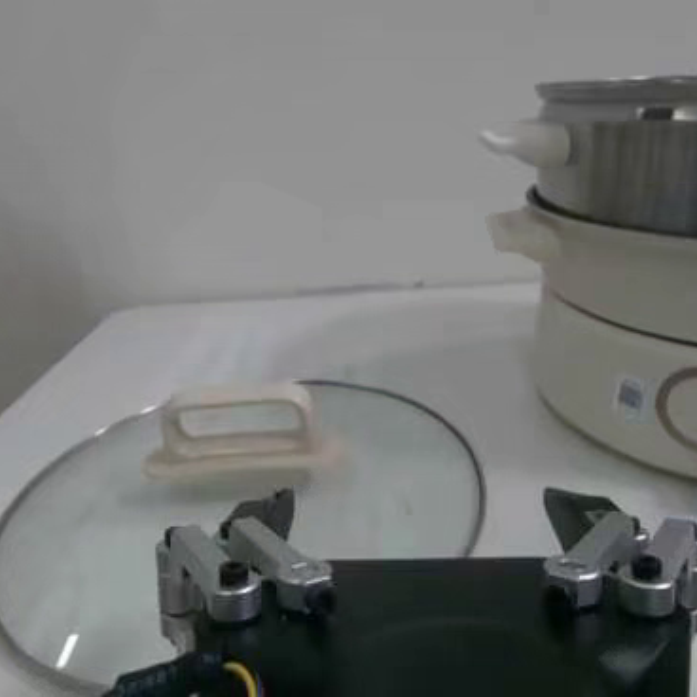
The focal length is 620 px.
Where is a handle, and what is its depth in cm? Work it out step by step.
Pixel: (536, 141)
Edge pixels: (482, 142), (569, 142)
Apparent size = 569 − 482 = 87 px
Physical size ≈ 5.2 cm
Distance = focal length × physical size / apparent size = 620 × 5.2 / 87 = 37.1 cm
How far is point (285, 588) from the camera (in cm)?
15.3
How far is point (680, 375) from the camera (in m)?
0.339
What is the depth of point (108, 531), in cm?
35.4
